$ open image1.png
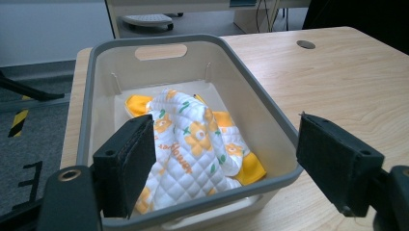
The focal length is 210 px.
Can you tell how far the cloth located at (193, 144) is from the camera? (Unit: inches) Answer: 7.0
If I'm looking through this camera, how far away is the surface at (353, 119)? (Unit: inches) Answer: 13.9
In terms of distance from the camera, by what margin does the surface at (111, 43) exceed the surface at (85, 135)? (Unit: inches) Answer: 4.8
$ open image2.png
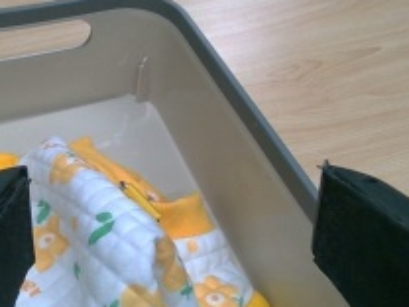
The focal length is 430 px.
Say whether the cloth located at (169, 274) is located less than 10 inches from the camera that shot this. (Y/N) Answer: Y
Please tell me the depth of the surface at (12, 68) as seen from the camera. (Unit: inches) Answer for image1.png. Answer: 48.6
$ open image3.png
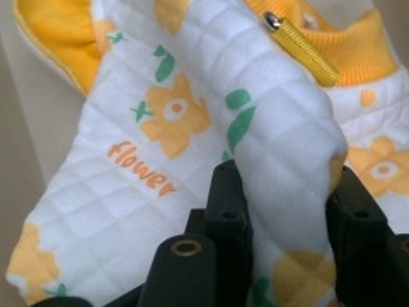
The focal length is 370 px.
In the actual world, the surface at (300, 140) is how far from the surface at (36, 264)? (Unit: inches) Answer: 3.5
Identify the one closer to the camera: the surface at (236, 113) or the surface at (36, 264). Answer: surface at (236, 113)
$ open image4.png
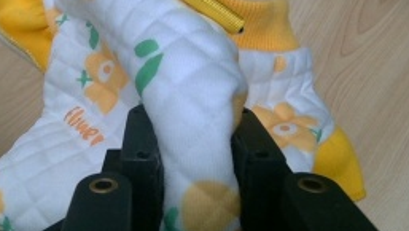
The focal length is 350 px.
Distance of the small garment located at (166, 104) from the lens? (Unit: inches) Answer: 3.3
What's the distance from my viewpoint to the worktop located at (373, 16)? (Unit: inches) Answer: 13.3
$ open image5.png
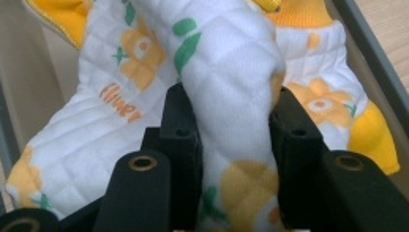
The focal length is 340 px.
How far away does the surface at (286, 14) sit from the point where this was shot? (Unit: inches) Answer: 5.3
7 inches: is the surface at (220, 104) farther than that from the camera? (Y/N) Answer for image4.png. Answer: N
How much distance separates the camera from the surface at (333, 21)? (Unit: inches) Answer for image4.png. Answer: 13.2
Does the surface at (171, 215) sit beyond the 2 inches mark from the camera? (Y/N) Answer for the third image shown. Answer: Y
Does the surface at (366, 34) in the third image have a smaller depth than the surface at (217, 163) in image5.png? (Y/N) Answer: N
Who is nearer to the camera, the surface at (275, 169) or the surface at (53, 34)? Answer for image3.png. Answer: surface at (275, 169)
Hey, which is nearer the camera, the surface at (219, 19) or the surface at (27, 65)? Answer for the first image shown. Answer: surface at (27, 65)
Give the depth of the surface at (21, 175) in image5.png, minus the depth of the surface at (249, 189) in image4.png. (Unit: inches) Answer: 1.1
